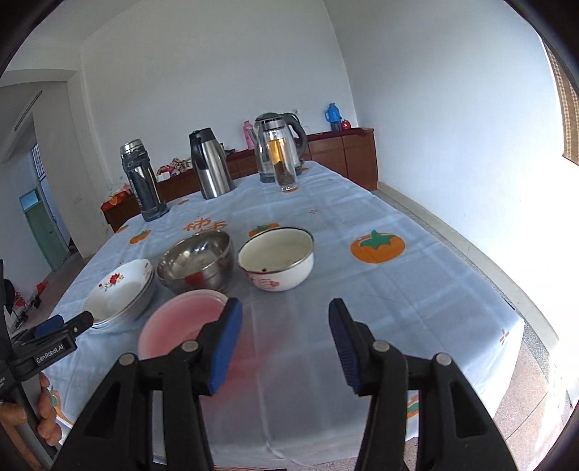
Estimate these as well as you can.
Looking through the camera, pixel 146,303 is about 0.3 m away.
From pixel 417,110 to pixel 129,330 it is 2.2 m.
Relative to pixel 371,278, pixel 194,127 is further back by 2.1 m.
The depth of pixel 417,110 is 1.3 m.
